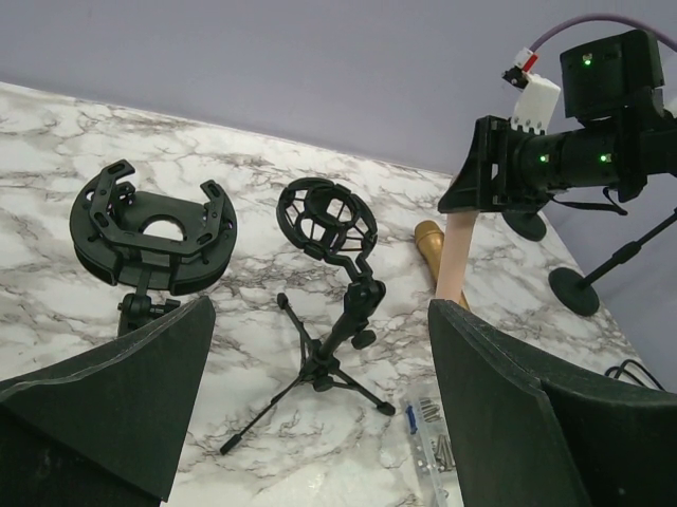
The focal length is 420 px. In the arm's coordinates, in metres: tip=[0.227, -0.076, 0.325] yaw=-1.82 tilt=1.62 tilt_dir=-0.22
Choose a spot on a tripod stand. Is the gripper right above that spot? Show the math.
Tripod stand: pixel (365, 293)
Spot straight below the gripper: (198, 504)
Gap right in the picture ≈ 0.076 m
Gap up in the picture ≈ 0.117 m
Picture right, in the arm's axes = (cos(yaw), sin(yaw)) = (cos(-1.82), sin(-1.82)) = (-0.247, -0.969)
Picture up, in the arm's axes = (-sin(yaw), cos(yaw)) = (0.969, -0.247)
Move = gap right × picture right + gap up × picture up = 0.076 × (-0.247, -0.969) + 0.117 × (0.969, -0.247) = (0.095, -0.103) m
Target = tip + move = (0.227, -0.076) + (0.095, -0.103) = (0.322, -0.179) m
Distance to move = √(0.095² + (-0.103)²) = 0.140 m
Lined up (within 0.02 m)? 0.140 ≥ 0.02, so no
